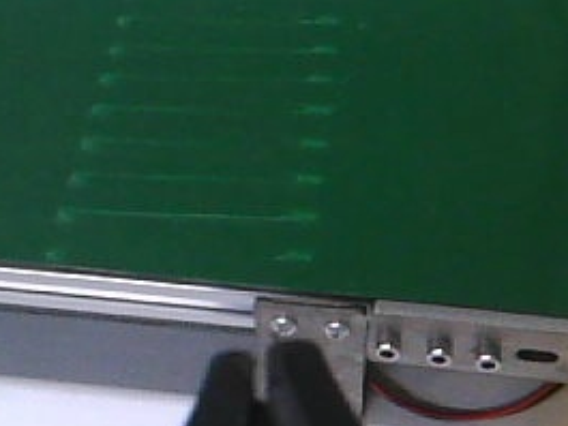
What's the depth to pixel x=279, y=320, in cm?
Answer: About 31 cm.
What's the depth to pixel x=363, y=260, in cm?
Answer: About 31 cm.
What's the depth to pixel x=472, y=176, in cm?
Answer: About 32 cm.
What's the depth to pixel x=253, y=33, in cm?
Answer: About 36 cm.
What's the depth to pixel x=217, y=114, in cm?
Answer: About 34 cm.
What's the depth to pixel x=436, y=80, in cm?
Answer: About 35 cm.
